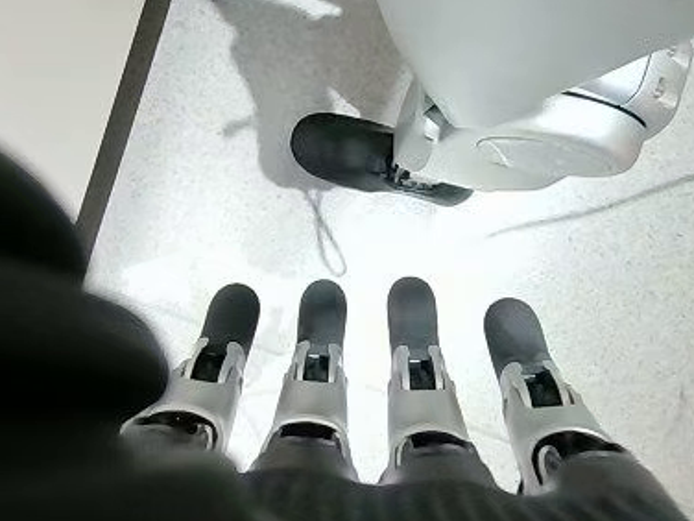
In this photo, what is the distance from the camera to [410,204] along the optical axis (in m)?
0.52

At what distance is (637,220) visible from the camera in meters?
0.52

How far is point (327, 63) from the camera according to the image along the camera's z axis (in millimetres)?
512

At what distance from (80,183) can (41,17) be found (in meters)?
0.14

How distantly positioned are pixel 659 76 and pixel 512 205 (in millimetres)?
272

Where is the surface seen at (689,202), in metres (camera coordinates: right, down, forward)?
(0.306, -0.051, 0.515)

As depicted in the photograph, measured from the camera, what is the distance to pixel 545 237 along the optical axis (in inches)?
20.34

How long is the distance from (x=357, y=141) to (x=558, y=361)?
275 mm

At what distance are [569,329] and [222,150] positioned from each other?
363mm

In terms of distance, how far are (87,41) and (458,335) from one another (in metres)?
0.38

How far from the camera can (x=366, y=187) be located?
0.50 meters

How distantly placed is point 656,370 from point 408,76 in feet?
1.16

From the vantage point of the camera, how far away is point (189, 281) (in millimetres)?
513

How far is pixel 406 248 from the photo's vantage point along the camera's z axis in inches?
20.41

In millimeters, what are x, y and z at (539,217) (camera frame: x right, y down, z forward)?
(175, -39, 517)

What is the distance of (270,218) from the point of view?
0.52 m

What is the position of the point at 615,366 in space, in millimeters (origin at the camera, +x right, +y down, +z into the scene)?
(249, 100, 518)

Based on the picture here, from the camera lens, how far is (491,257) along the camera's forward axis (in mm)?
518
